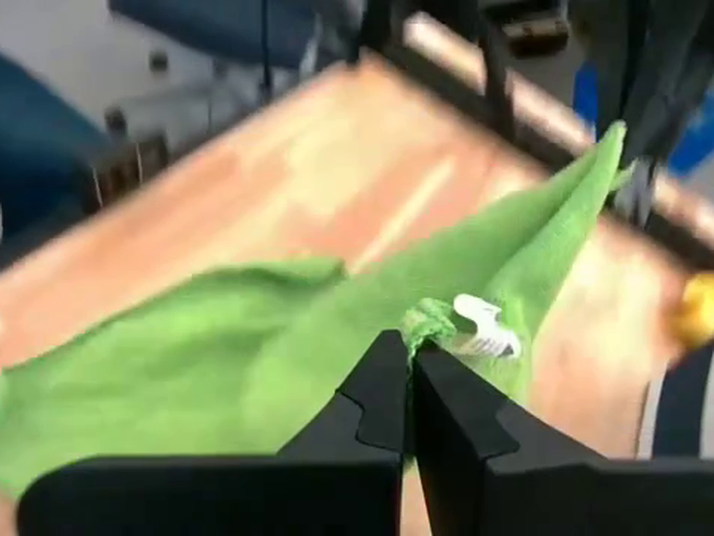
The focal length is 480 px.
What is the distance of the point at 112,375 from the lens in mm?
307

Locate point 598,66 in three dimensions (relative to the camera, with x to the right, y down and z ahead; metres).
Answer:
(0.117, -0.098, 0.231)

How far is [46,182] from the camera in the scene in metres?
0.66

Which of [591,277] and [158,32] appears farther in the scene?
[158,32]

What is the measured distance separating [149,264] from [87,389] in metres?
0.11

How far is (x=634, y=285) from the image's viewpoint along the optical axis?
0.57 m

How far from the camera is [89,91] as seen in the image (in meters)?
1.58

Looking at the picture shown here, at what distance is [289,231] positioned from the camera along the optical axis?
447 mm

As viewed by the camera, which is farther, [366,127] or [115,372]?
[366,127]

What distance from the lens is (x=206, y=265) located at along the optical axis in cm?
39.8

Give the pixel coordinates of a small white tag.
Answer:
[478, 317]

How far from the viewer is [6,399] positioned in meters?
0.29

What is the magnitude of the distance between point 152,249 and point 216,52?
39.56 inches

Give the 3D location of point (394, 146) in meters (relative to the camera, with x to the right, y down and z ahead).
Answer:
(0.045, -0.144, 0.572)

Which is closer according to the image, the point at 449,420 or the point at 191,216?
the point at 449,420

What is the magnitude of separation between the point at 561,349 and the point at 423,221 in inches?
7.42

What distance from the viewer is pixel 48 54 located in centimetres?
161.9

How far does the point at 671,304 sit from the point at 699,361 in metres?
0.15
